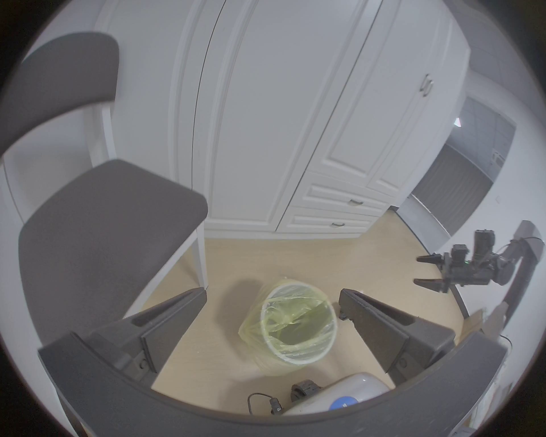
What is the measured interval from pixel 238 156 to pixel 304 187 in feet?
0.98

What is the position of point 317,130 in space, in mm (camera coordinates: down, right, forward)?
(-299, 151, 435)

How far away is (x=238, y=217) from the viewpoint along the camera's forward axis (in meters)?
0.65

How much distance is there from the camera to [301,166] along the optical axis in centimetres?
52.7

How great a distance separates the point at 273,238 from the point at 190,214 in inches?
24.96

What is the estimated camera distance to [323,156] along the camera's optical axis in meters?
0.52

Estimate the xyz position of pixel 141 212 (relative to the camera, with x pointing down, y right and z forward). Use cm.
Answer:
(-1.3, -22.2, 19.8)

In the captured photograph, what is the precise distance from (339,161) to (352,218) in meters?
0.47

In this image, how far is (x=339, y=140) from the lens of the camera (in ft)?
1.57

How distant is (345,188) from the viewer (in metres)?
0.66

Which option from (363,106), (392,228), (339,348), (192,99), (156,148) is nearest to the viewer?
(192,99)

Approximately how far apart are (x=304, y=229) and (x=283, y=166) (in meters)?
0.43

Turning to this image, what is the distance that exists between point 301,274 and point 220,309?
1.392 ft

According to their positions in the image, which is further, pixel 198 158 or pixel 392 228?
pixel 392 228

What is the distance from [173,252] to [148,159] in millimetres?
381

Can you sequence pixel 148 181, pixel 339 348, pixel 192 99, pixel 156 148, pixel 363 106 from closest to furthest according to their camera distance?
pixel 148 181
pixel 192 99
pixel 156 148
pixel 363 106
pixel 339 348

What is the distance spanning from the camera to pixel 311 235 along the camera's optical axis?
91.0 cm

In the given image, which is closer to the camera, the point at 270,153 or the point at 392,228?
the point at 270,153

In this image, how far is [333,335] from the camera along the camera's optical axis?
0.33 meters

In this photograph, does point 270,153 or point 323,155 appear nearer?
point 270,153

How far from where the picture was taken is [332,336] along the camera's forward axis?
13.05 inches

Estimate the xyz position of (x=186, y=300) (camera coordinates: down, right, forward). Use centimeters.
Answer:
(4.6, -4.9, 7.0)

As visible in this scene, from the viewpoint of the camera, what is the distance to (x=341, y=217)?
2.738 ft
